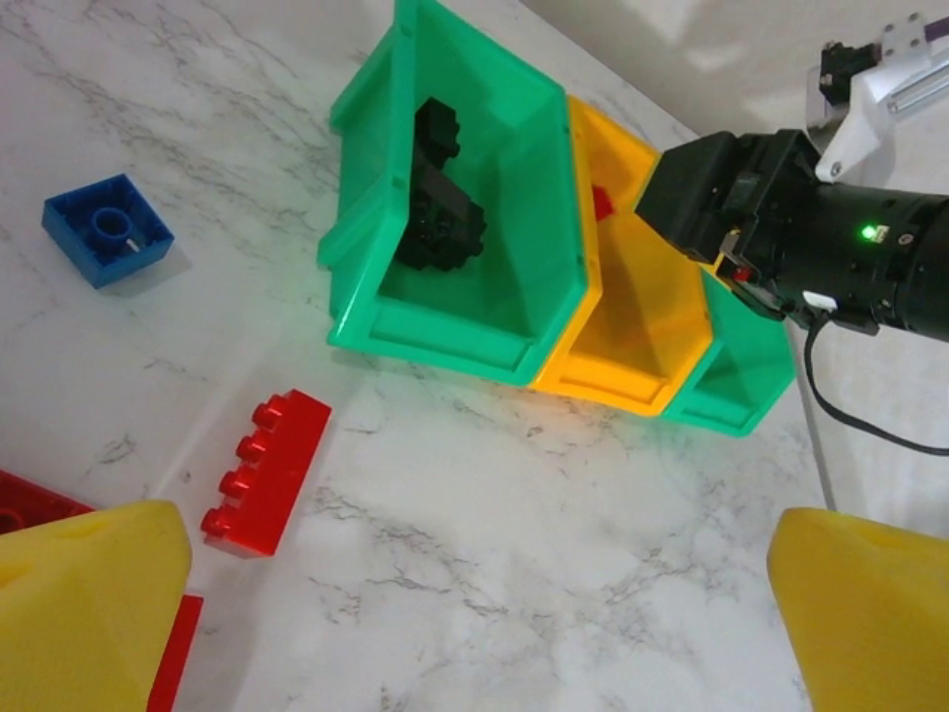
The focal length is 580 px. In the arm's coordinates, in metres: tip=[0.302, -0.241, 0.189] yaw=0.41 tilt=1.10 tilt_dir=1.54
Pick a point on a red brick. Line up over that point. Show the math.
Red brick: at (269, 469)
Spot straight below the gripper: (182, 573)
Offset right in the image ≈ 0.016 m
Offset up in the image ≈ 0.038 m
Image right, in the arm's axes = (cos(yaw), sin(yaw)) = (cos(0.41), sin(0.41)) = (0.917, 0.399)
Image up, in the arm's axes = (-sin(yaw), cos(yaw)) = (-0.399, 0.917)
Move = offset right × image right + offset up × image up = 0.016 × (0.917, 0.399) + 0.038 × (-0.399, 0.917) = (0.000, 0.041) m
Goal = tip + move = (0.302, -0.241) + (0.000, 0.041) = (0.302, -0.200) m
Length of the move = √(0.000² + 0.041²) = 0.041 m
Lined up to begin with (within 0.02 m)? 0.041 ≥ 0.02, so no
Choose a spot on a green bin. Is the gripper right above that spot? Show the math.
Green bin: at (371, 282)
Spot straight below the gripper: (182, 573)
Offset right in the image ≈ 0.039 m
Offset up in the image ≈ 0.117 m
Image right, in the arm's axes = (cos(yaw), sin(yaw)) = (cos(0.41), sin(0.41)) = (0.917, 0.399)
Image up, in the arm's axes = (-sin(yaw), cos(yaw)) = (-0.399, 0.917)
Move = offset right × image right + offset up × image up = 0.039 × (0.917, 0.399) + 0.117 × (-0.399, 0.917) = (-0.011, 0.123) m
Goal = tip + move = (0.302, -0.241) + (-0.011, 0.123) = (0.291, -0.118) m
Length of the move = √((-0.011)² + 0.123²) = 0.123 m
Lined up (within 0.02 m)? 0.123 ≥ 0.02, so no
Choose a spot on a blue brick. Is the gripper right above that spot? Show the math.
Blue brick: at (107, 227)
Spot straight below the gripper: (182, 573)
Offset right in the image ≈ -0.057 m
Offset up in the image ≈ 0.124 m
Image right, in the arm's axes = (cos(yaw), sin(yaw)) = (cos(0.41), sin(0.41)) = (0.917, 0.399)
Image up, in the arm's axes = (-sin(yaw), cos(yaw)) = (-0.399, 0.917)
Move = offset right × image right + offset up × image up = -0.057 × (0.917, 0.399) + 0.124 × (-0.399, 0.917) = (-0.102, 0.091) m
Goal = tip + move = (0.302, -0.241) + (-0.102, 0.091) = (0.200, -0.150) m
Length of the move = √((-0.102)² + 0.091²) = 0.137 m
Lined up (within 0.02 m)? 0.137 ≥ 0.02, so no
